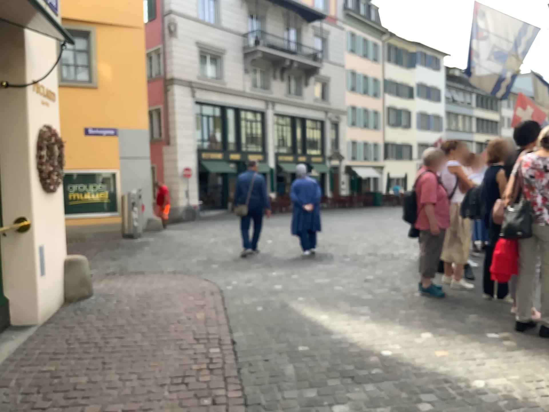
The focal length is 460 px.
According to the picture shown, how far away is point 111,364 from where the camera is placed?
339cm

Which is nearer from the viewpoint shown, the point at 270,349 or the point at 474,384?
the point at 474,384

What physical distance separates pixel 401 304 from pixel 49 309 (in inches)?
136

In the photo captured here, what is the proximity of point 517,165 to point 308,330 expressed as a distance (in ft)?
7.20

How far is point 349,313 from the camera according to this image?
4.37 metres

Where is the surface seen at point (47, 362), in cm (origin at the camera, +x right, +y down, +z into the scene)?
(-167, 117, 346)

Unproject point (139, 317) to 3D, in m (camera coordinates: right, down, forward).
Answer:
(-1.28, 1.09, 4.53)

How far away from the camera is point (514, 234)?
3.70 metres

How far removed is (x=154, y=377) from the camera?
317cm

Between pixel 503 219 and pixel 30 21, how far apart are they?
4.11 meters

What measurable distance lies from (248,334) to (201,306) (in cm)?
109

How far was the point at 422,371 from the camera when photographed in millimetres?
3025

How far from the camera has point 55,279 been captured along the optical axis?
15.5 feet

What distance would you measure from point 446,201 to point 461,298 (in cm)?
99

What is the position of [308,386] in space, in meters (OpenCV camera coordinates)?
(0.25, 1.14, 2.94)

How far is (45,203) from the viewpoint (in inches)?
177

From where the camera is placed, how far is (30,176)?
4.22 metres

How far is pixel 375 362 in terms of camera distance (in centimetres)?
321

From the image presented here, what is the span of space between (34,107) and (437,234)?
4150mm
